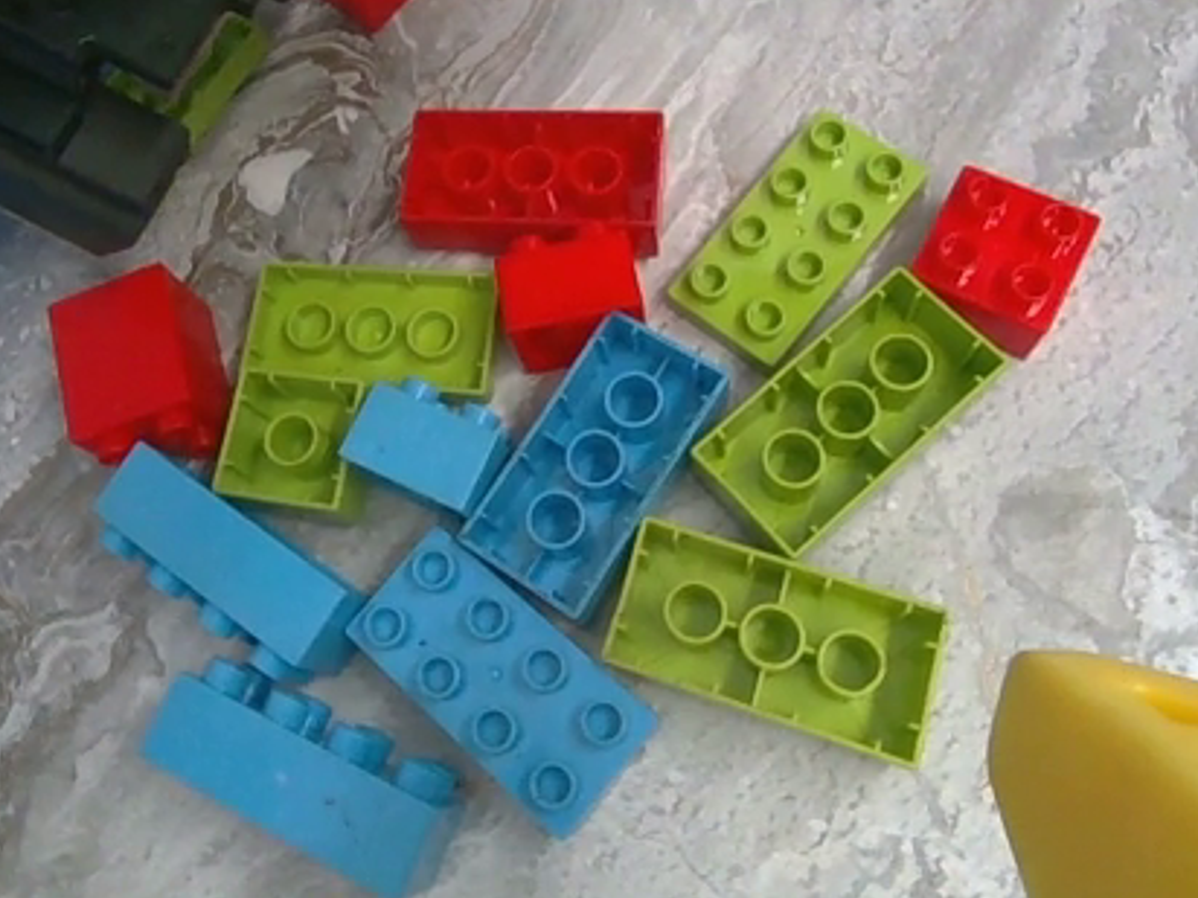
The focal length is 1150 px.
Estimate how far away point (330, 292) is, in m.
0.298
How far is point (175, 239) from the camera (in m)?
0.323
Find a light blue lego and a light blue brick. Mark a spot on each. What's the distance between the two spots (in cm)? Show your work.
Light blue lego: pixel (452, 634), depth ≈ 24.7 cm
Light blue brick: pixel (245, 739), depth ≈ 23.6 cm
Offset across the image ≈ 4.7 cm
Depth offset = 24.7 − 23.6 = 1.1 cm
Total distance = √(offset across the image² + depth offset²) = √(4.7² + 1.1²) = 4.8 cm
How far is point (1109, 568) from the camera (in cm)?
24.3
